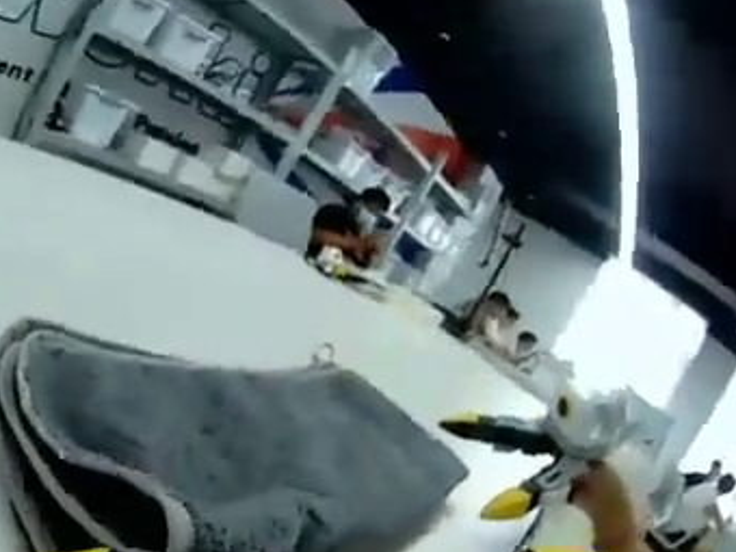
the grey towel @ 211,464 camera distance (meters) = 0.20
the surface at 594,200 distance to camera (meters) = 4.87
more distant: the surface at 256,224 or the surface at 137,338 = surface at 256,224
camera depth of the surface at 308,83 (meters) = 3.34
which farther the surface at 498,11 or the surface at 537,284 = surface at 537,284
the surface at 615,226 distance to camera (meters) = 5.09
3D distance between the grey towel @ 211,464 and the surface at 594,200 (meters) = 5.50
